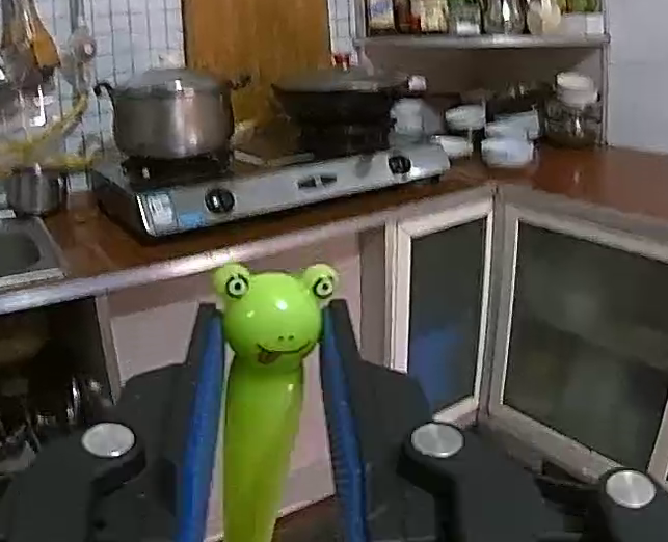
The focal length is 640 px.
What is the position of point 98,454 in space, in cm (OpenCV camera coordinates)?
(-2.9, 2.5, 7.6)

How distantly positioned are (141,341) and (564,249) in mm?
884

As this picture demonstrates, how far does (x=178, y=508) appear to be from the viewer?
0.073 metres

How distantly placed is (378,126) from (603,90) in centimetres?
78.2

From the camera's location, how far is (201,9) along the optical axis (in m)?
1.460

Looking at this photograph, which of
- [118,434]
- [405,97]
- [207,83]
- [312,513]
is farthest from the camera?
[405,97]

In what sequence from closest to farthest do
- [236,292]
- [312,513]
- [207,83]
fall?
[236,292], [207,83], [312,513]

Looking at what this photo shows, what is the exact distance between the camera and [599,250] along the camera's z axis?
125.6 cm

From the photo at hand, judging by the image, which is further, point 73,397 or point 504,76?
point 504,76

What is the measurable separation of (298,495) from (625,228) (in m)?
0.891

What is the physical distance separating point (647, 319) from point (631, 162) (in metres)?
0.510

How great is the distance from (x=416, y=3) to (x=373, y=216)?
0.772 meters

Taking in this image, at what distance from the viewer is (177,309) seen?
1.091 meters

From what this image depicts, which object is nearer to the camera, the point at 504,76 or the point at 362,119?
the point at 362,119

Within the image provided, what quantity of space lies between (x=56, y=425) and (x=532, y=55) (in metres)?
1.668

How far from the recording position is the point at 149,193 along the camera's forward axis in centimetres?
105.0

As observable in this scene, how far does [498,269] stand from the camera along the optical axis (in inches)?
58.03

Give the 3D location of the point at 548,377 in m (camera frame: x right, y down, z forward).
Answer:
(0.517, 0.271, 1.485)

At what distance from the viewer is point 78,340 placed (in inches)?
42.18

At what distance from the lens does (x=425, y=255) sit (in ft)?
4.472

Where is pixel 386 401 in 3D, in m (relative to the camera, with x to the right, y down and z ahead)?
(0.008, 0.020, 0.095)

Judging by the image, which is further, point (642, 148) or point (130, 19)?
point (642, 148)

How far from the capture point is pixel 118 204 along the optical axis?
1135mm
